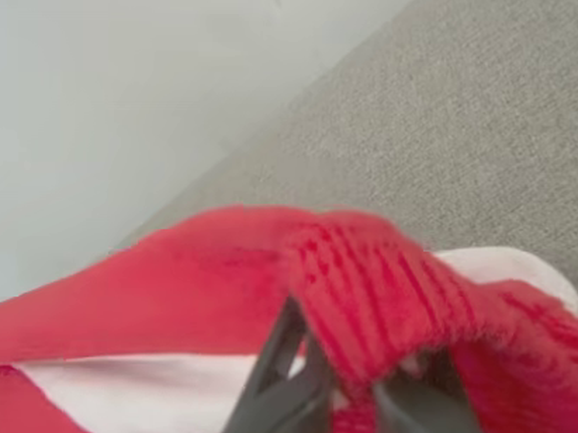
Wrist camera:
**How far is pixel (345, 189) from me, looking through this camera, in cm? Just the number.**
22

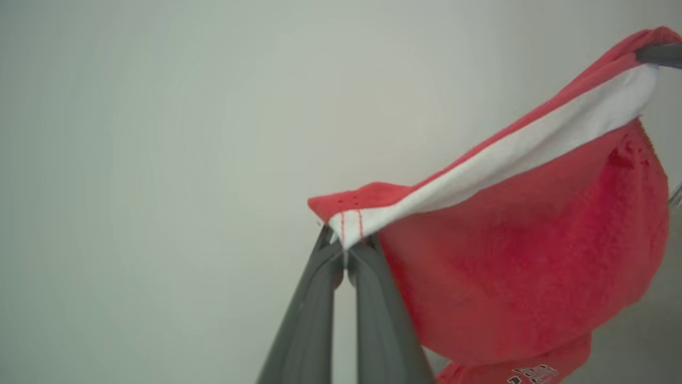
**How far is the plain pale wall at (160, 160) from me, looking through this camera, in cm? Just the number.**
25

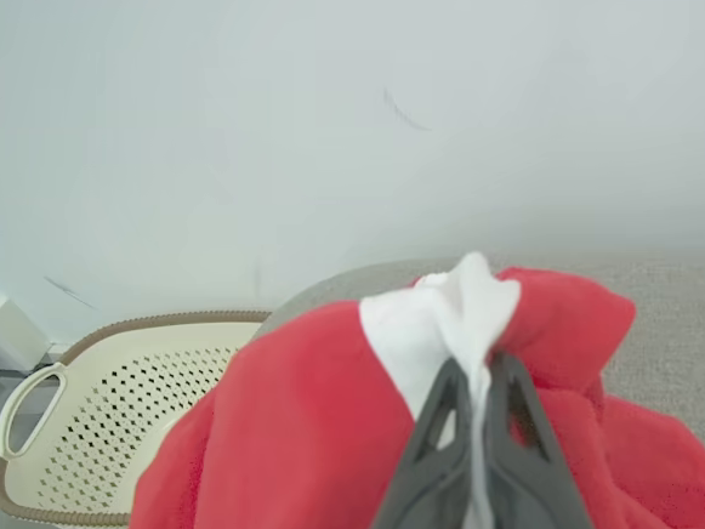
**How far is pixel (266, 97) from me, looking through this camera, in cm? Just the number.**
41

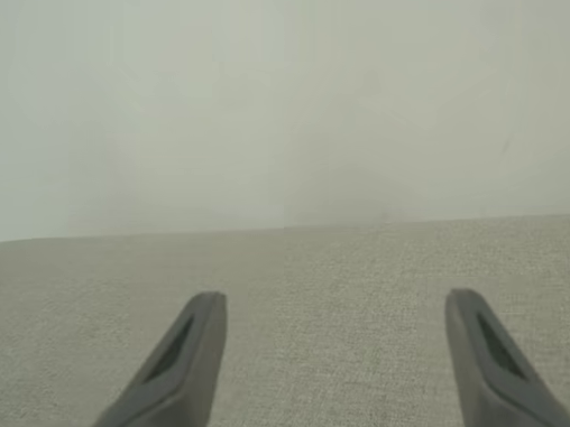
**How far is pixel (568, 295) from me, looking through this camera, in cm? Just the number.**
24

